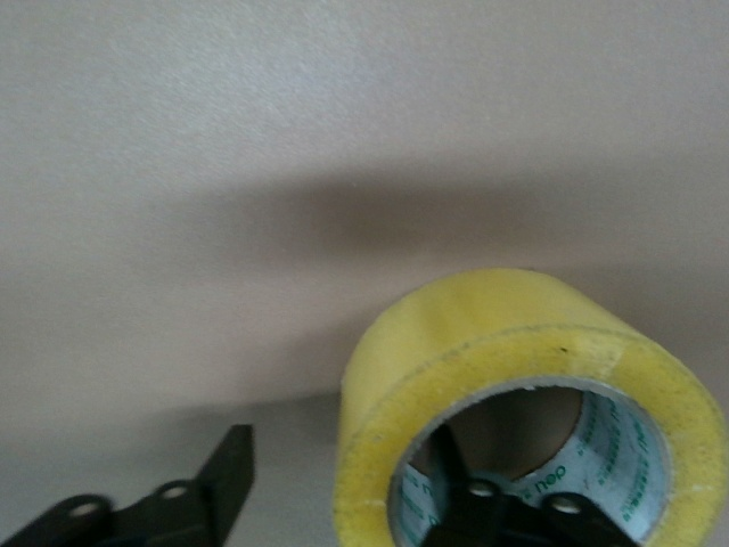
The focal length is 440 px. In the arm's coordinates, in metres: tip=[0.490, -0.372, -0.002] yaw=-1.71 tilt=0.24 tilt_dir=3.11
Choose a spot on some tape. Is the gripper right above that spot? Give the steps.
Tape: at (482, 336)
Where the gripper would land: (340, 439)
Gap right in the picture ≈ 0.039 m
Gap up in the picture ≈ 0.062 m
Picture right, in the arm's axes = (cos(yaw), sin(yaw)) = (cos(-1.71), sin(-1.71)) = (-0.139, -0.990)
Picture up, in the arm's axes = (-sin(yaw), cos(yaw)) = (0.990, -0.139)
Move = gap right × picture right + gap up × picture up = 0.039 × (-0.139, -0.990) + 0.062 × (0.990, -0.139) = (0.056, -0.047) m
New position = tip + move = (0.490, -0.372) + (0.056, -0.047) = (0.546, -0.419) m
Length of the move = √(0.056² + (-0.047)²) = 0.073 m
Lined up (within 0.02 m)? 0.073 ≥ 0.02, so no
